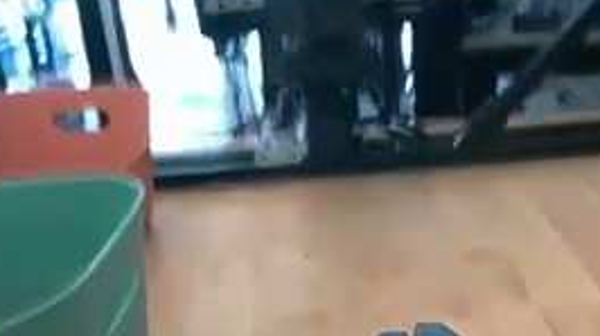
the table near (463,287) depth (from camera) (centimeters):
49
the spot at pixel (89,197) depth (centimeters):
42
proximity winner the spot at pixel (93,210) vs the spot at pixel (292,64):
spot at pixel (93,210)
depth at the spot at pixel (86,226) (centimeters):
43
the spot at pixel (470,163) range from camera (centimeters):
75
which nearer the spot at pixel (95,269) vs the spot at pixel (492,28):
spot at pixel (95,269)
